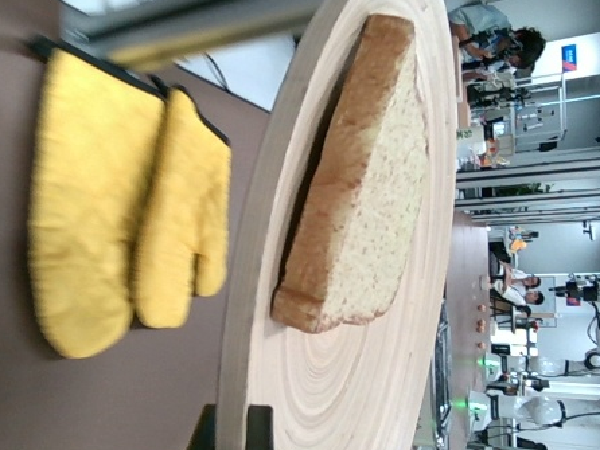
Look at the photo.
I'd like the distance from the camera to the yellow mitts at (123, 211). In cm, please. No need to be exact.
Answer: About 43 centimeters.
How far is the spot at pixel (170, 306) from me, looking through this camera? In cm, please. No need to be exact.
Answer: About 46 centimeters.
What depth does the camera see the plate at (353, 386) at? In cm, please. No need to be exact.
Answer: About 28 centimeters.
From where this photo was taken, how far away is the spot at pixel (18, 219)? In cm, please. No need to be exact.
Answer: About 35 centimeters.
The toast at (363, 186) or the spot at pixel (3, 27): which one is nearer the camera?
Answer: The toast at (363, 186).
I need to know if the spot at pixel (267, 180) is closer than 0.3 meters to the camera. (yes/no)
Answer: Yes.
